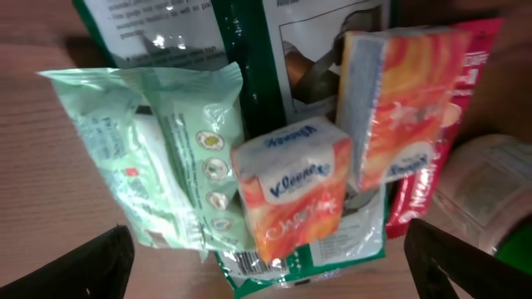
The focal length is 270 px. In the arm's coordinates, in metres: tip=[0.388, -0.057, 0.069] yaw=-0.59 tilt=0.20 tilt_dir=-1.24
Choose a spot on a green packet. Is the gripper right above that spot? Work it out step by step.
Green packet: at (154, 115)
Where the gripper would land: (254, 200)
Error right in the picture ≈ -0.039 m
Error up in the picture ≈ 0.033 m
Picture right, in the arm's axes = (cos(yaw), sin(yaw)) = (cos(-0.59), sin(-0.59)) = (0.831, -0.556)
Picture up, in the arm's axes = (-sin(yaw), cos(yaw)) = (0.556, 0.831)
Move = error right × picture right + error up × picture up = -0.039 × (0.831, -0.556) + 0.033 × (0.556, 0.831) = (-0.014, 0.049) m
Goal = tip + move = (0.388, -0.057) + (-0.014, 0.049) = (0.374, -0.008) m
Distance to move = √((-0.014)² + 0.049²) = 0.051 m
Lined up (within 0.02 m)? 0.051 ≥ 0.02, so no
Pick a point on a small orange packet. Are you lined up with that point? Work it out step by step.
Small orange packet: at (291, 163)
Where the gripper would land: (254, 200)
Error right in the picture ≈ 0.016 m
Error up in the picture ≈ 0.016 m
Picture right, in the arm's axes = (cos(yaw), sin(yaw)) = (cos(-0.59), sin(-0.59)) = (0.831, -0.556)
Picture up, in the arm's axes = (-sin(yaw), cos(yaw)) = (0.556, 0.831)
Move = error right × picture right + error up × picture up = 0.016 × (0.831, -0.556) + 0.016 × (0.556, 0.831) = (0.022, 0.004) m
Goal = tip + move = (0.388, -0.057) + (0.022, 0.004) = (0.410, -0.053) m
Distance to move = √(0.022² + 0.004²) = 0.022 m
Lined up (within 0.02 m)? 0.022 ≥ 0.02, so no
